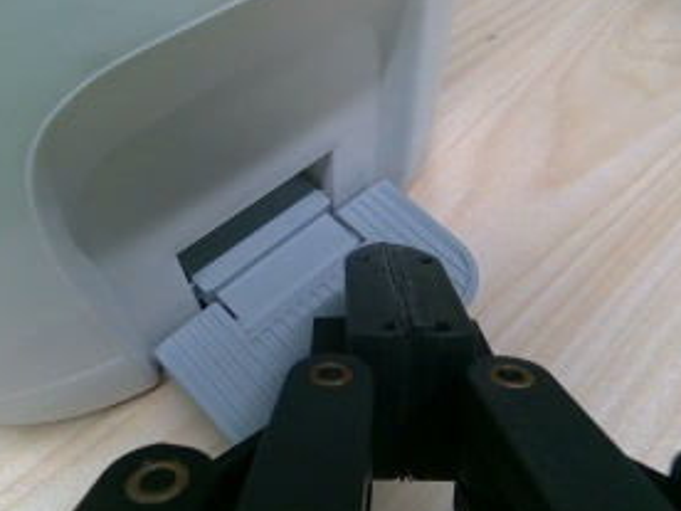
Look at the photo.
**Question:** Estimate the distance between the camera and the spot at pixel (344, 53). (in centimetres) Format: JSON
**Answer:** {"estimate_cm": 9.0}

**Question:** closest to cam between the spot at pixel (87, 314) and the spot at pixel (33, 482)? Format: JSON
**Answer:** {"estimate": "spot at pixel (87, 314)"}

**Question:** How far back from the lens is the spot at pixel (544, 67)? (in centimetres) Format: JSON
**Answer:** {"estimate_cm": 18.7}

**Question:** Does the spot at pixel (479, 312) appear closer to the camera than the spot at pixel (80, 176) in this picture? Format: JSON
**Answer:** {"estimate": false}

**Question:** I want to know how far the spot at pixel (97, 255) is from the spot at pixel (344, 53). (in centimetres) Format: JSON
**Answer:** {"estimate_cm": 5.1}

